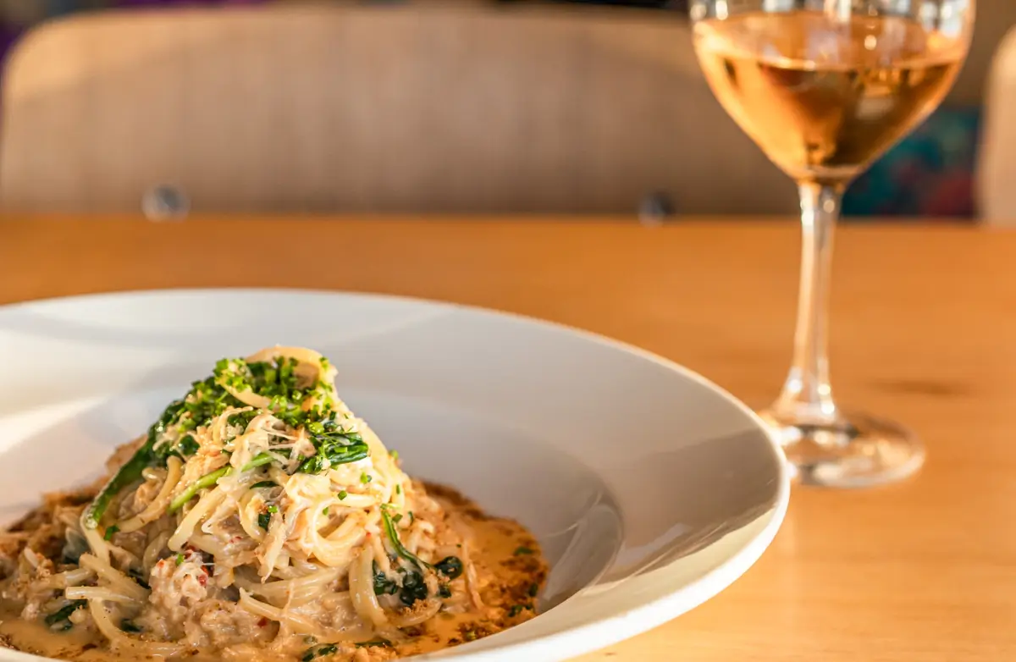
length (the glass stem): 7.8 cm.
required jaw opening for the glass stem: 0.9 cm.
